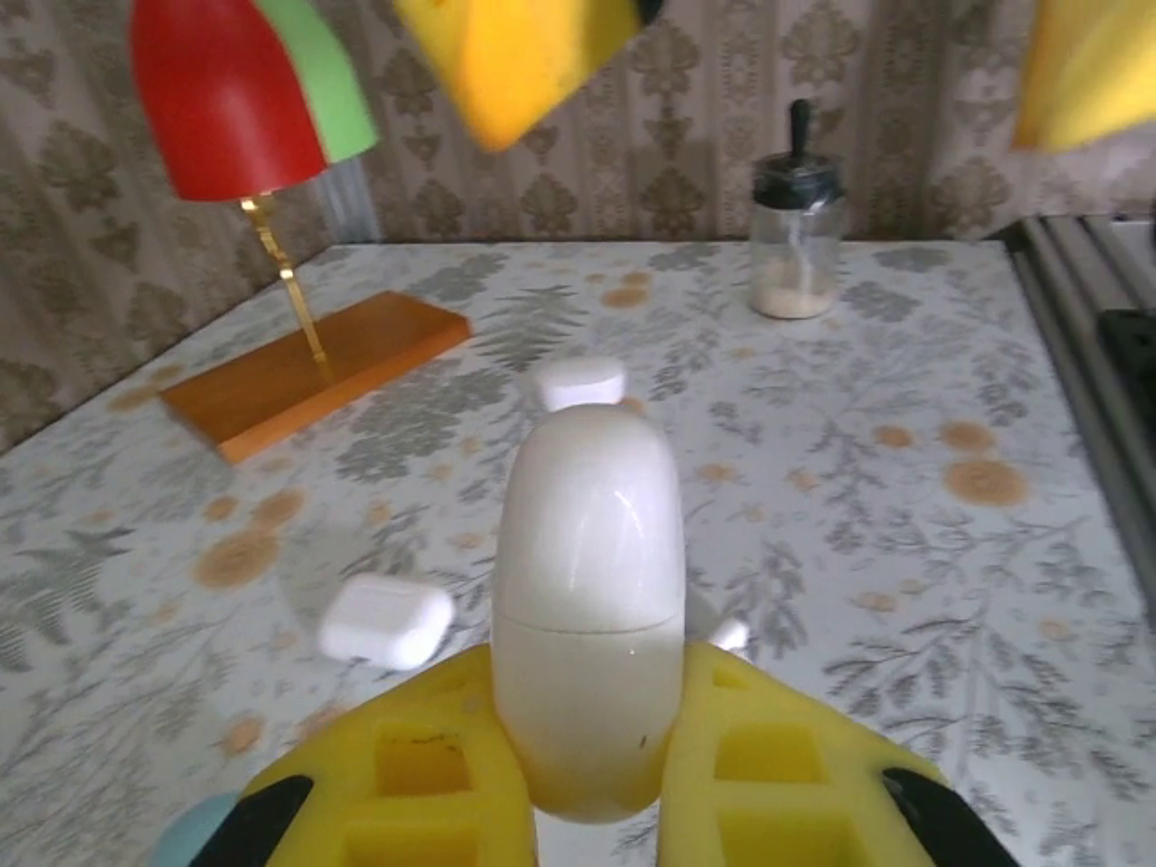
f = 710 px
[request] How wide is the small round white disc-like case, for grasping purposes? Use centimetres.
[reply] approximately 5.4 centimeters
